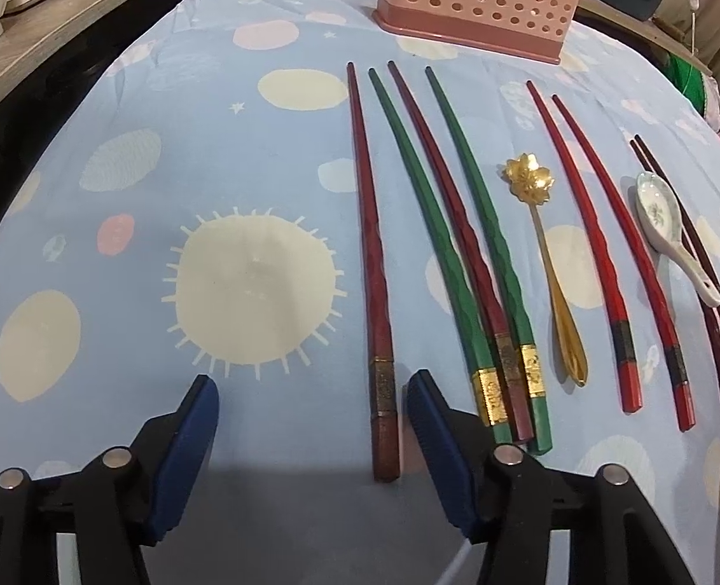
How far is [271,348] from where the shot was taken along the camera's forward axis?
128 mm

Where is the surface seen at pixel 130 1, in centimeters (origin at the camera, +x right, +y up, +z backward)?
(-24.1, 32.2, -28.4)

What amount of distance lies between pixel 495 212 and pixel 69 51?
0.37m

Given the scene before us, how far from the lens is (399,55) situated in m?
0.24

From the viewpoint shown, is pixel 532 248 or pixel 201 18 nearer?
pixel 532 248

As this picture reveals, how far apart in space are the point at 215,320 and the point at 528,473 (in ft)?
0.35

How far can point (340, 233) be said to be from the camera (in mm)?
155

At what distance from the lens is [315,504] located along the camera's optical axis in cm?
10.4

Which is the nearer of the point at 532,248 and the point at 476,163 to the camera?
the point at 532,248

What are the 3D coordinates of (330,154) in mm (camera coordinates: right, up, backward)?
(-13, 66, -179)

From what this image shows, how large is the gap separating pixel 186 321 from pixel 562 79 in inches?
13.35

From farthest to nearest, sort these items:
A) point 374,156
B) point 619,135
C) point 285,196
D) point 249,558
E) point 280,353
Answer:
1. point 619,135
2. point 374,156
3. point 285,196
4. point 280,353
5. point 249,558

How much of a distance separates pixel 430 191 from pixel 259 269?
0.08 meters

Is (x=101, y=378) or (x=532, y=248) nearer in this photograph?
(x=101, y=378)

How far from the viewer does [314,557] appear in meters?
0.10

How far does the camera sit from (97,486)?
5.8 centimetres

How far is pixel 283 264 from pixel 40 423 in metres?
0.11

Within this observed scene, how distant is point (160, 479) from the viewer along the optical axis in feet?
0.22

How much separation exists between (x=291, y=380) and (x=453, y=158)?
0.14 m

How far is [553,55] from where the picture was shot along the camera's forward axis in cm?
29.5

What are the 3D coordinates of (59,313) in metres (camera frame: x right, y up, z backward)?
(-0.118, -0.010, -0.121)

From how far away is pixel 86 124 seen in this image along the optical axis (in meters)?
0.18

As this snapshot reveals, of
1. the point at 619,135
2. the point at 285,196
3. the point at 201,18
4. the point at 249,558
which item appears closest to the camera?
the point at 249,558
